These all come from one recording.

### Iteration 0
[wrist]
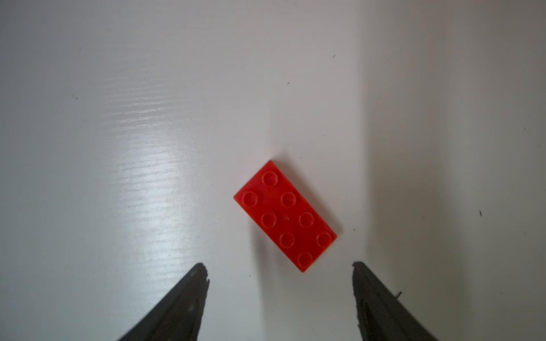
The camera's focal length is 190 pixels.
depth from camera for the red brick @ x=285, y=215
~4.6 inches
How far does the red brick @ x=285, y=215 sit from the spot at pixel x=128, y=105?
~4.7 inches
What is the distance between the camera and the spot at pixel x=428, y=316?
~6.0 inches
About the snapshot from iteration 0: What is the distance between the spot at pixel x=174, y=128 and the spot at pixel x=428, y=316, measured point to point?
~9.2 inches

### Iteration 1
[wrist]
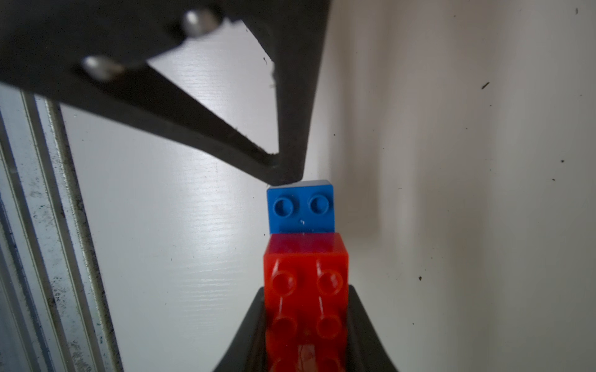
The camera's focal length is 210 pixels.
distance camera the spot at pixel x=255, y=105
~7.0 inches
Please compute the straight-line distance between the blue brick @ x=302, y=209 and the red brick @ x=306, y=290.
~1.2 inches
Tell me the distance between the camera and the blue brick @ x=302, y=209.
~3.6 inches
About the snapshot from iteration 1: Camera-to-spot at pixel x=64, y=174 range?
~7.2 inches
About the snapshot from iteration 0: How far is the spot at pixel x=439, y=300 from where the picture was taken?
~6.0 inches
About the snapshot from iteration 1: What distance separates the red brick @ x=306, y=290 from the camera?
~3.0 inches
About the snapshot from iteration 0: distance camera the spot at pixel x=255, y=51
~5.1 inches
